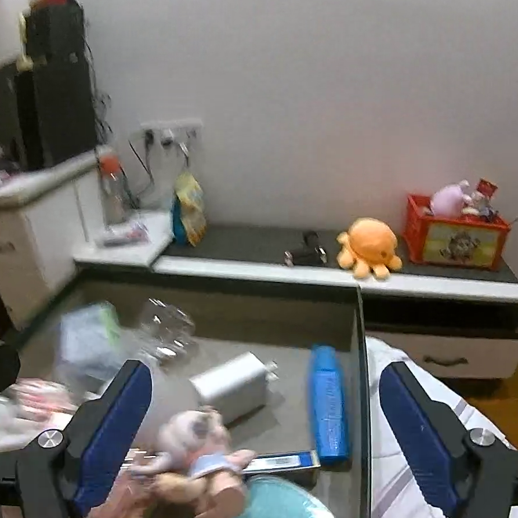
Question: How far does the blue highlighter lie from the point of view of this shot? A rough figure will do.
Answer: 24 centimeters

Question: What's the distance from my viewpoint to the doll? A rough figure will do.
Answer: 17 centimeters

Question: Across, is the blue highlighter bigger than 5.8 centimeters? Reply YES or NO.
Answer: NO

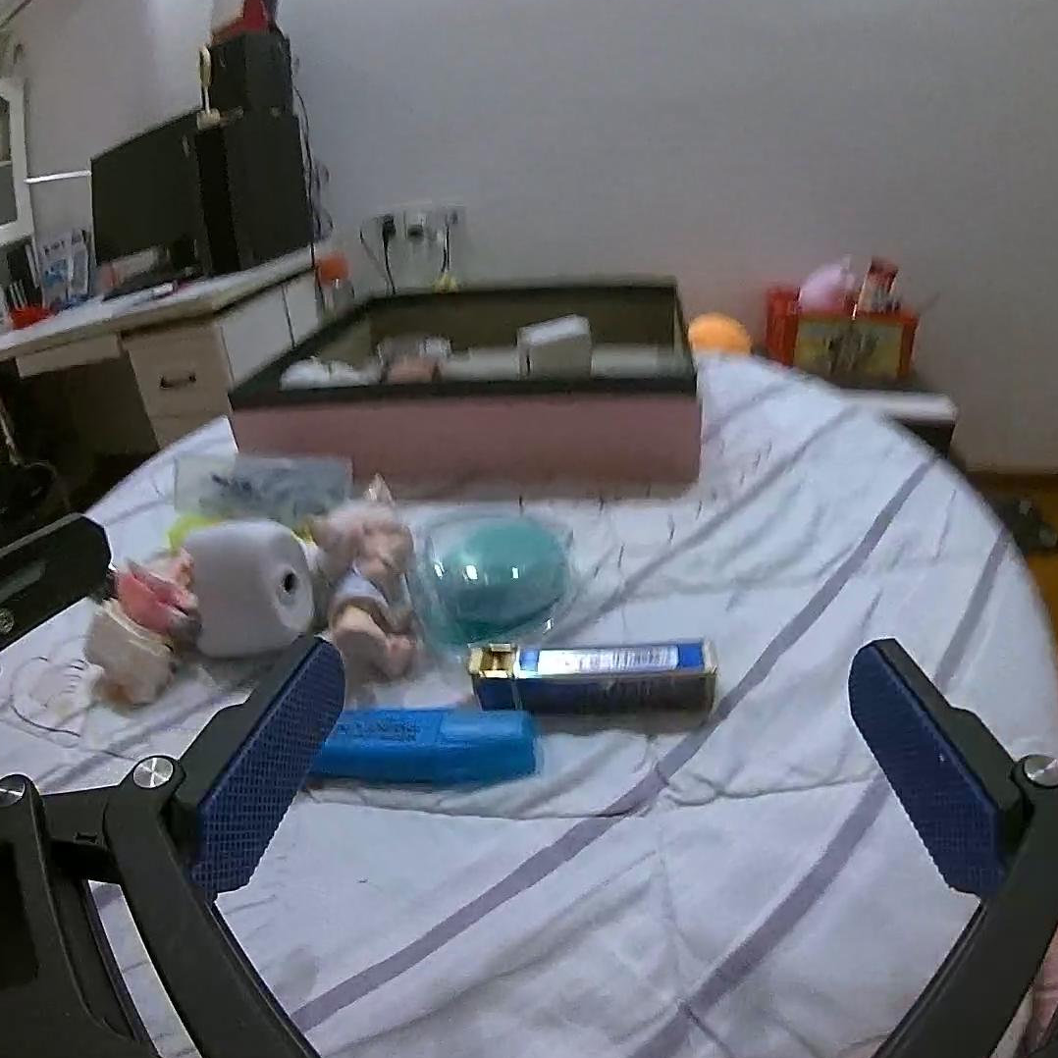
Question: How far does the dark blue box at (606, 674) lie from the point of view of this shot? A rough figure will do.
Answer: 18 centimeters

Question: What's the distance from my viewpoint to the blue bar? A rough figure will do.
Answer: 16 centimeters

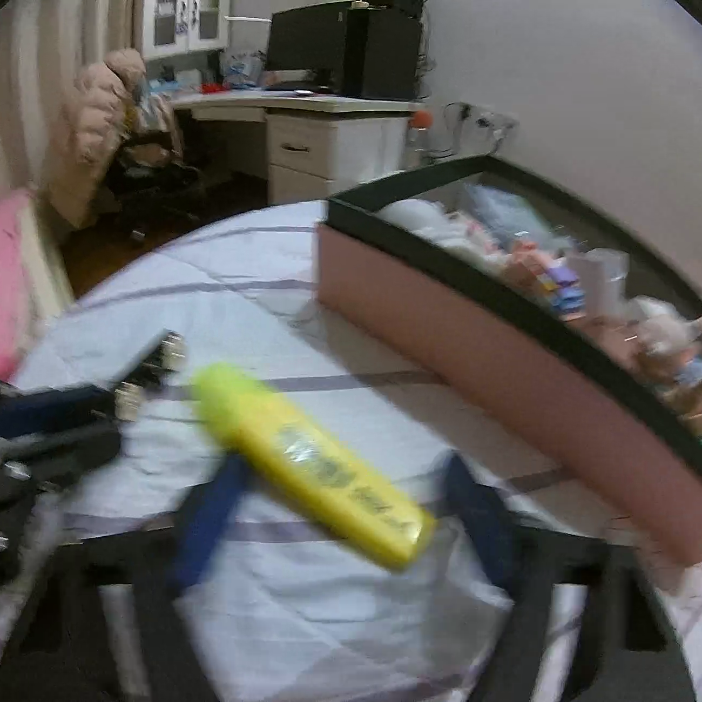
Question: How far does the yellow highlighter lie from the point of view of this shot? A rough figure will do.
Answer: 11 centimeters

